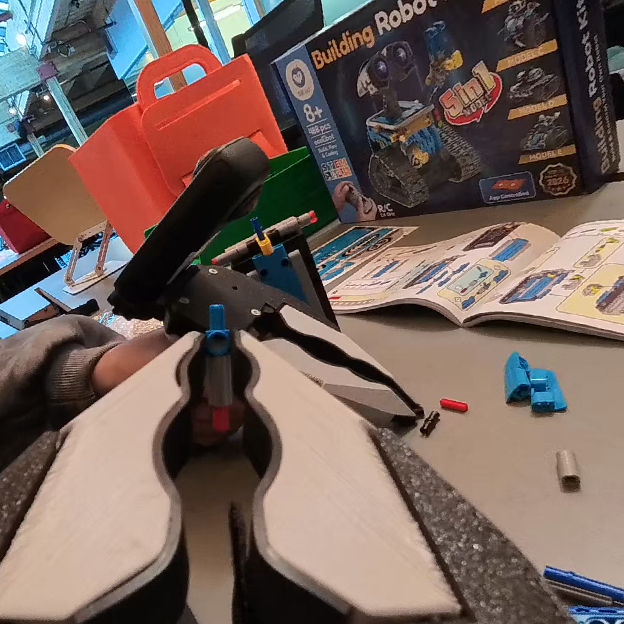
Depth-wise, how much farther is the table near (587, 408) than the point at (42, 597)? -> The table near (587, 408) is farther by 8.3 inches.
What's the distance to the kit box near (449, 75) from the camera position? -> 20.6 inches, roughly.
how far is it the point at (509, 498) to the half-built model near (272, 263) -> Around 8.2 inches.
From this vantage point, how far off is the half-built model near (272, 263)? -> It's 13.9 inches away.
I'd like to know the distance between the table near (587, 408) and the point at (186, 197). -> Roughly 8.8 inches in a straight line.
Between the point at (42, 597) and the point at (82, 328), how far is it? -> Best guess: 12.3 inches.
